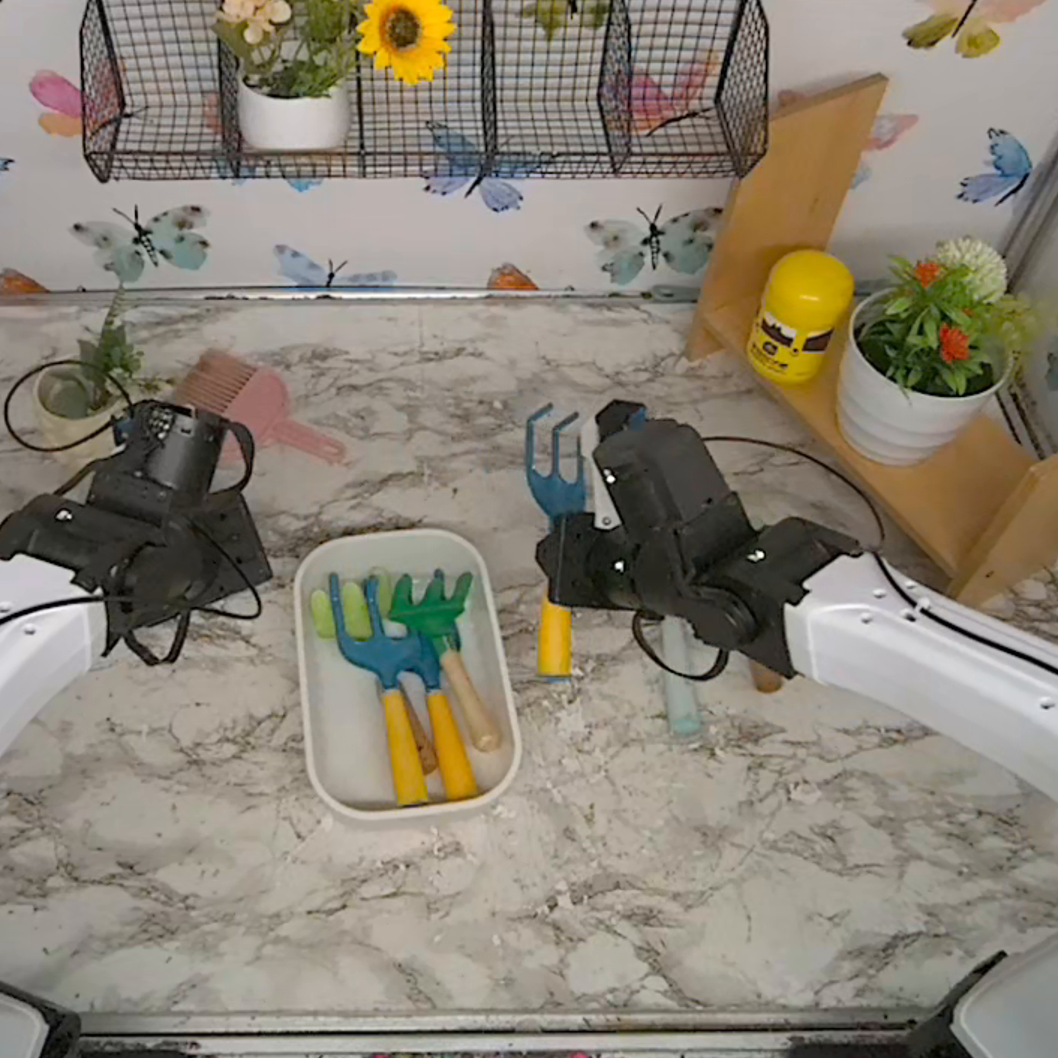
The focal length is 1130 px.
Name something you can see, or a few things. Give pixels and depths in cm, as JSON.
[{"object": "white pot red flowers", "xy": [926, 348], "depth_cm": 88.5}, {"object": "wooden corner shelf", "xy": [970, 507], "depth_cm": 96.6}, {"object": "yellow jar", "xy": [808, 291], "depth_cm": 99.5}]
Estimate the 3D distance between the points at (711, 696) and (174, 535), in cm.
50.1
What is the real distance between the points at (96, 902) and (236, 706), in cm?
18.0
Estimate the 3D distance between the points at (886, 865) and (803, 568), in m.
0.38
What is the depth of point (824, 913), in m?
0.84
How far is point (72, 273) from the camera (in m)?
1.25
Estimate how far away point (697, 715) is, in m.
0.92
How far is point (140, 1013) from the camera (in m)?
0.80
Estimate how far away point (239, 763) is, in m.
0.91
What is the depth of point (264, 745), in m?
0.92
